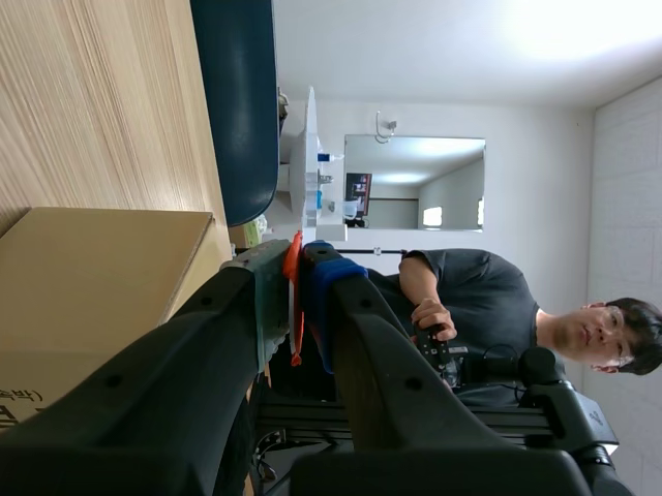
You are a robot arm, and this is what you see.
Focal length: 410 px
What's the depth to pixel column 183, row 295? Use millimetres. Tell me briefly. The distance between the lens and pixel column 183, row 295 is 187 mm.
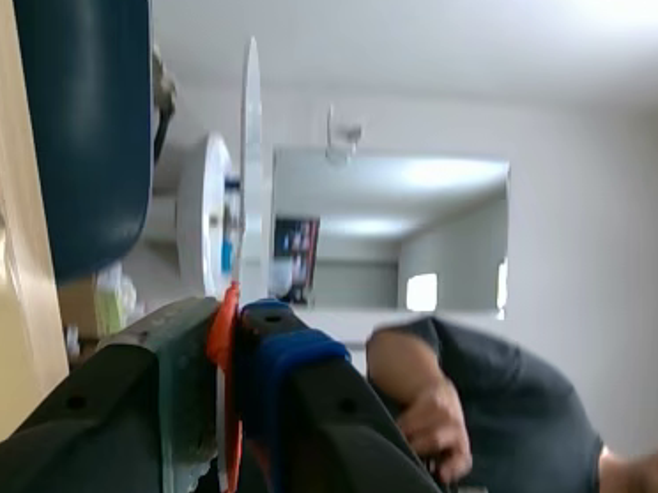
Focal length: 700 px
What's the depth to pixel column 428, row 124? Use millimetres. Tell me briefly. The distance between the lens and pixel column 428, row 124 is 2730 mm.
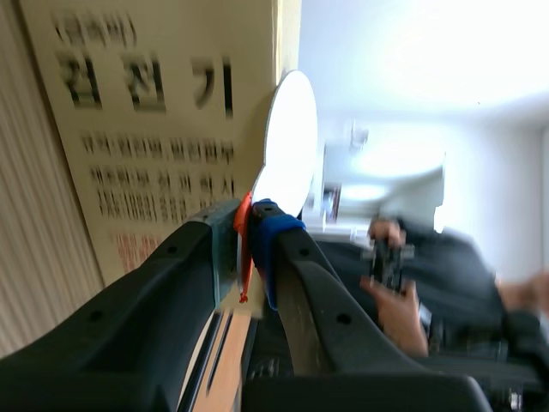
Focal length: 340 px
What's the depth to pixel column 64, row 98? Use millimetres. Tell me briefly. The distance between the lens and pixel column 64, row 98 is 142 mm.
